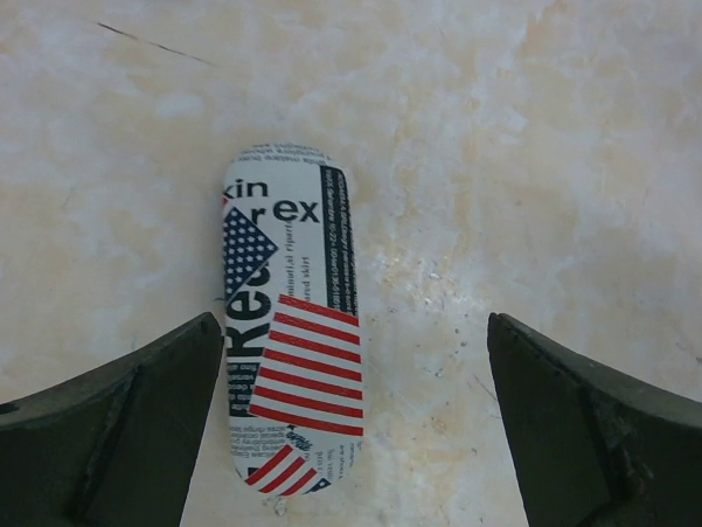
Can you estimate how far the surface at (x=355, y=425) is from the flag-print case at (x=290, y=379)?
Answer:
Approximately 1.5 in
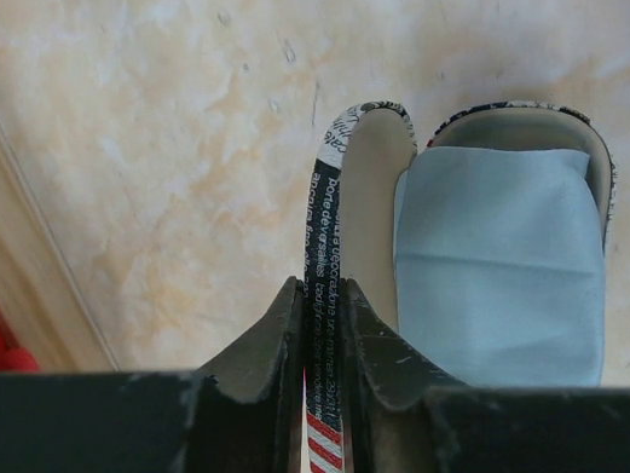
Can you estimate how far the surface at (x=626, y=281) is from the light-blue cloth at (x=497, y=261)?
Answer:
Approximately 2.5 in
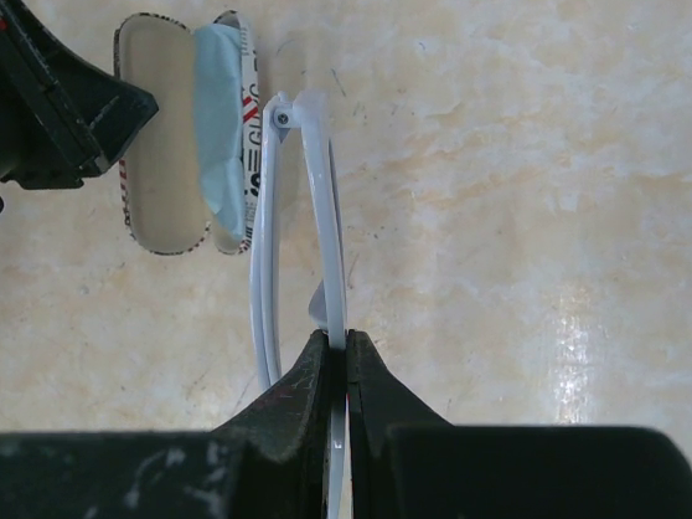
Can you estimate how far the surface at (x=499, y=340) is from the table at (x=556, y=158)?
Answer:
Approximately 5.1 in
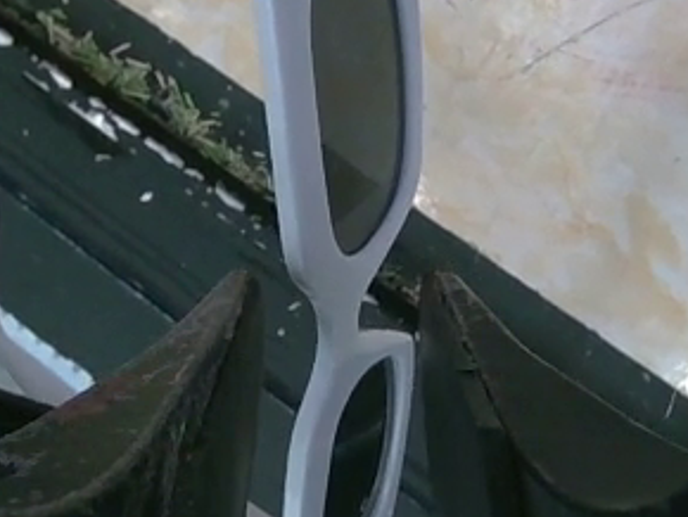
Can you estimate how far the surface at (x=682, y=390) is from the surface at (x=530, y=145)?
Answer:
Approximately 4.1 in
